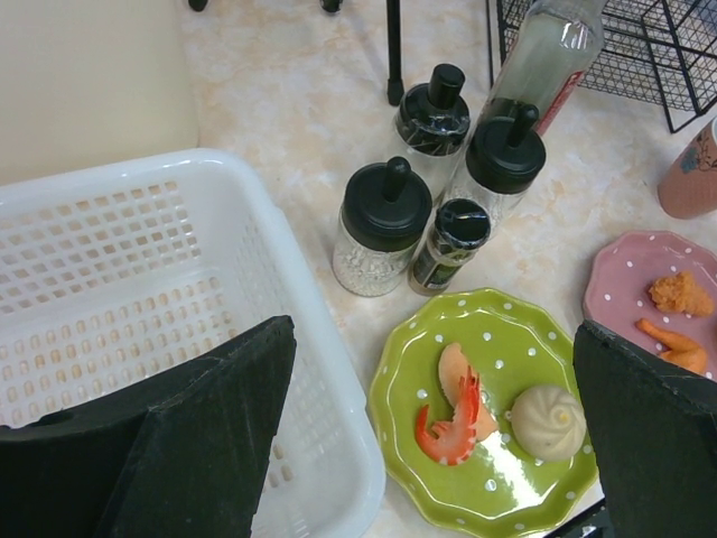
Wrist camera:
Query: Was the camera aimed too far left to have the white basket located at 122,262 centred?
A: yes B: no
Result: B
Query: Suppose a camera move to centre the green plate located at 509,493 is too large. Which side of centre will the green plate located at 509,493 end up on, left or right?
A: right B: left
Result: B
